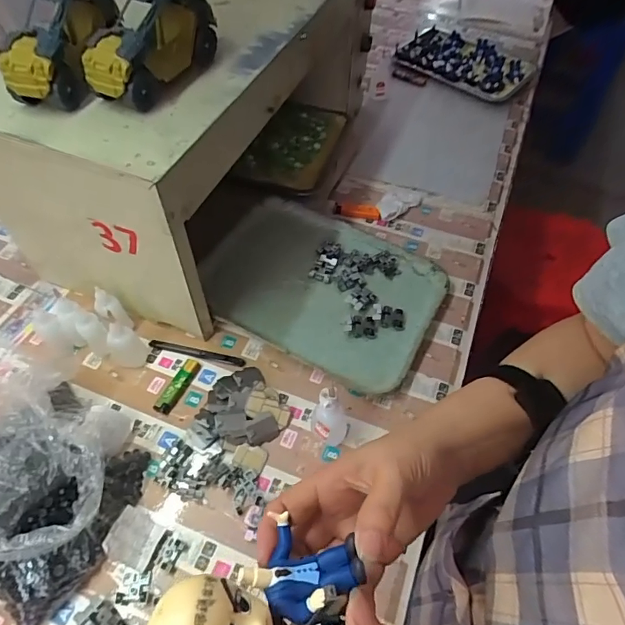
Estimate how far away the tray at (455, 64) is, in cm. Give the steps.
Opposite edges: (411, 39), (524, 85)
True size parallel to the image plane: about 28.7 cm
Size in pixels = sqrt((524 - 411)^2 + (85 - 39)^2) = 122 px
Focal length: about 470 px
Depth = focal length * true size / size in pixels = 470 * 28.7 / 122 = 110.6 cm
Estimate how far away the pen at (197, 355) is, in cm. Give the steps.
Opposite edges: (148, 344), (246, 363)
True size parallel to the image plane: about 13.6 cm
Size in pixels = sqrt((246 - 148)^2 + (363 - 344)^2) = 100 px
Depth = focal length * true size / size in pixels = 470 * 13.6 / 100 = 63.9 cm
